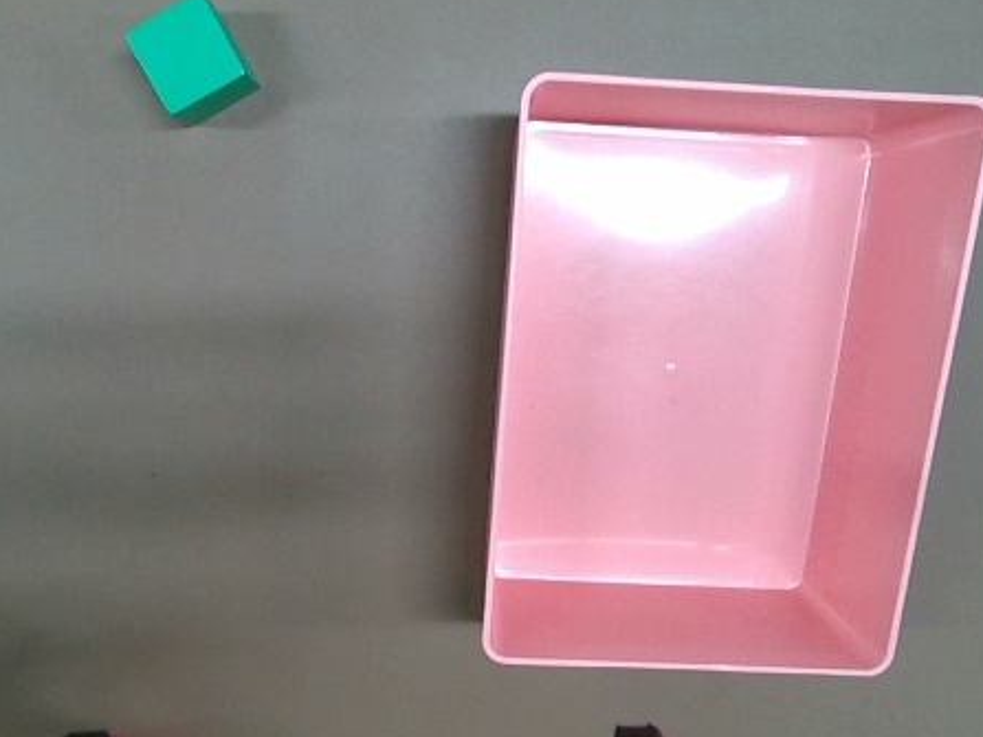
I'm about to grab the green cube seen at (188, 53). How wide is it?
49 mm
